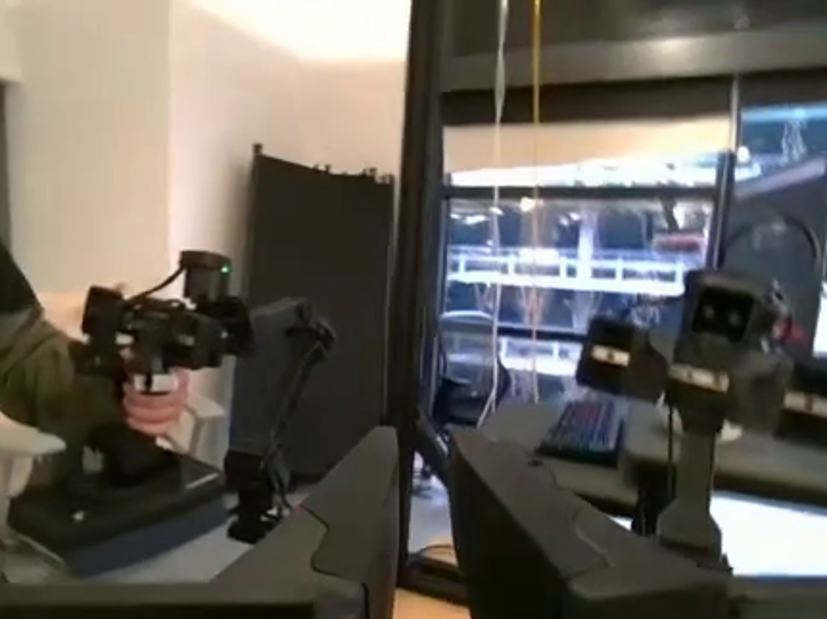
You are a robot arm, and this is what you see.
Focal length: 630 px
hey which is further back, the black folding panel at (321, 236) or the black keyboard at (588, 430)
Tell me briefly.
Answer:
The black folding panel.
